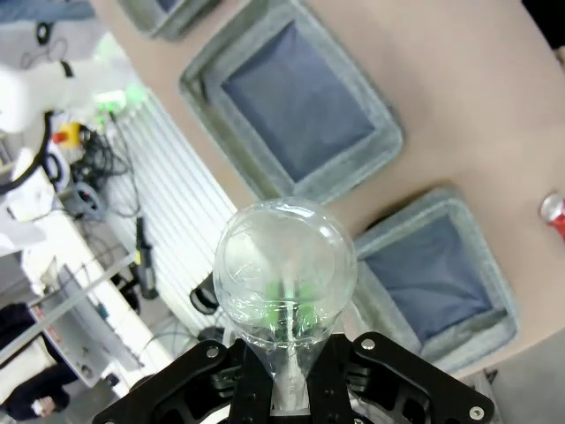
Q: does the point at (174, 349) sit closer to the lens than the point at (504, 28) does
A: no
Q: does the point at (338, 122) sit closer to the lens than the point at (312, 339) does
A: no
Q: does the point at (429, 241) sit closer to the lens than the point at (77, 246) does
A: yes
Q: Not the pixel distance, the real one: how far is the point at (338, 122) from the point at (402, 252)? Answer in meters.
A: 0.226 m
Q: What is the depth value of the point at (402, 252)? Answer in meters.
A: 0.488 m
Q: The point at (77, 246) to the point at (429, 241), how far? Answer in meters.
A: 0.930 m
Q: What's the length of the vector from the point at (312, 339) to the point at (504, 28)? Answer in meters.
A: 0.507 m
